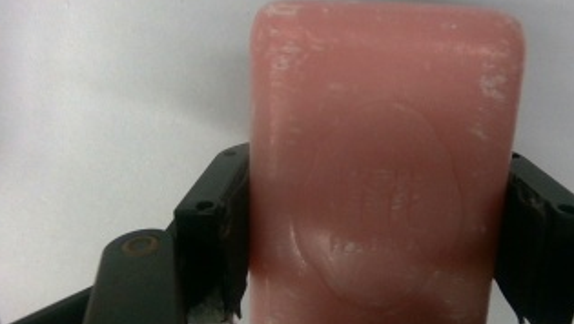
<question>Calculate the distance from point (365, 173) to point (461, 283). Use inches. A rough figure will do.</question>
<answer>1 in</answer>
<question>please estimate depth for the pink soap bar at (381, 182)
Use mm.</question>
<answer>72 mm</answer>
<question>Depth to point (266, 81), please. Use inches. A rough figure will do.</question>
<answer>3 in</answer>
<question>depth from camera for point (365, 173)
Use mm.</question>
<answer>72 mm</answer>
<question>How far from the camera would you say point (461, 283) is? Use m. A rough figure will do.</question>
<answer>0.07 m</answer>
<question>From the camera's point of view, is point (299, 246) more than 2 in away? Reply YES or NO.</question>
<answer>YES</answer>
